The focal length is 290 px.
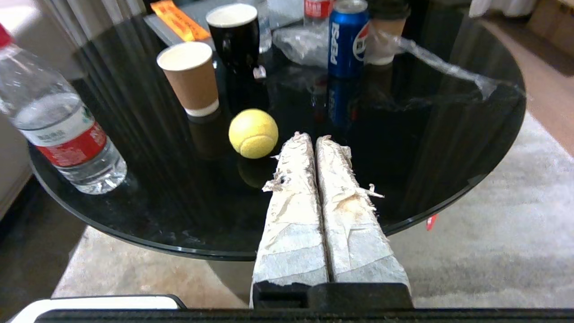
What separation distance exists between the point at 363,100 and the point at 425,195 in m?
0.195

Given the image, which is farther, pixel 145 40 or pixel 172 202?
pixel 145 40

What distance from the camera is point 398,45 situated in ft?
1.559

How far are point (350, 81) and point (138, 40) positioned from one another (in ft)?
1.703

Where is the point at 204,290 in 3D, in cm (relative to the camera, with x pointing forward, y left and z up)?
(70.0, 19.8, -31.0)

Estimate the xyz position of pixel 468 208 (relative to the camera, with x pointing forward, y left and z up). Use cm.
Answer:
(79.5, -50.7, -12.5)

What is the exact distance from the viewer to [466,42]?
57.1 cm

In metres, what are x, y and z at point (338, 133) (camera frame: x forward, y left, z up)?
(0.423, -0.077, 0.045)

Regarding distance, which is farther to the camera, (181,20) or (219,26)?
(181,20)

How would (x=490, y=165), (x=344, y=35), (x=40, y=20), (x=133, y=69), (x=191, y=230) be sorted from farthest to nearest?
(x=40, y=20), (x=133, y=69), (x=344, y=35), (x=490, y=165), (x=191, y=230)

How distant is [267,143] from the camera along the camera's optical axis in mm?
364

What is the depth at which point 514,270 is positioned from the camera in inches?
26.61

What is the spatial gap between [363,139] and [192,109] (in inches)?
10.63

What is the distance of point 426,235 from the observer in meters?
0.751

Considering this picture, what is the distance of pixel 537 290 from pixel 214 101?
80.6 cm

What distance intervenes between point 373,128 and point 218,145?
0.229 m

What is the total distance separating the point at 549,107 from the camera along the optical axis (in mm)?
1055

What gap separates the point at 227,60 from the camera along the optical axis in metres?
0.511

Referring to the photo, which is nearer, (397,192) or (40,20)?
(397,192)

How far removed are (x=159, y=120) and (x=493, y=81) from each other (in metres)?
0.558

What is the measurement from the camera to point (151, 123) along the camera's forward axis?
0.468m

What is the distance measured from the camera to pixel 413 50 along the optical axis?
466 millimetres

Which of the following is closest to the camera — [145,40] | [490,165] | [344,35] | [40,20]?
[490,165]
